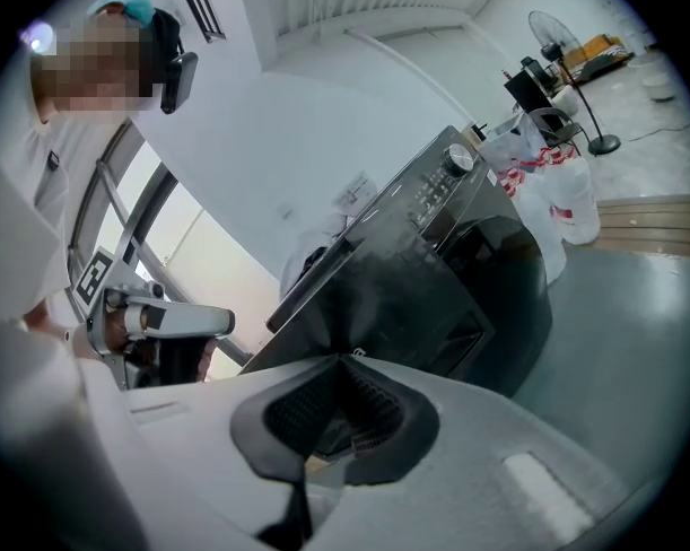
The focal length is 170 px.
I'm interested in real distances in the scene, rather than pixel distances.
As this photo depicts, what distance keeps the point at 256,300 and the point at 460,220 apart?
1558 mm

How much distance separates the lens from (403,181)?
0.866 ft

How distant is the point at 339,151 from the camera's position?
3.393 feet

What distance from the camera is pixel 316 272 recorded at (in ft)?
0.88

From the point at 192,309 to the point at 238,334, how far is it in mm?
1683

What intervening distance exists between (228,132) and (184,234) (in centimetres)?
101.7

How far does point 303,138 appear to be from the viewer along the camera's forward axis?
986mm

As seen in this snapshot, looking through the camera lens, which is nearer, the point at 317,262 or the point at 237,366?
the point at 317,262

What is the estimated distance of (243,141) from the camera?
0.93 metres

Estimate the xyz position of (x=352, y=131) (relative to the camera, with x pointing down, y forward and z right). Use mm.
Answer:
(-1047, 1023, 65)

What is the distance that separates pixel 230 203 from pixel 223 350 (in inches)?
53.72

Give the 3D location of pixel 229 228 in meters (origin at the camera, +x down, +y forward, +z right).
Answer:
(-0.322, 1.015, -0.790)

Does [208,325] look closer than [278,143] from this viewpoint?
Yes

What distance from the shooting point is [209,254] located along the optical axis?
1.30 m

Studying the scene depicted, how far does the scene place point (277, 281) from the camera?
1422mm

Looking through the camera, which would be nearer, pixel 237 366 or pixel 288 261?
pixel 288 261

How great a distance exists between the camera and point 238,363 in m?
1.42

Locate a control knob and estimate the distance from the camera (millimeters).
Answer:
[462,160], 259 millimeters
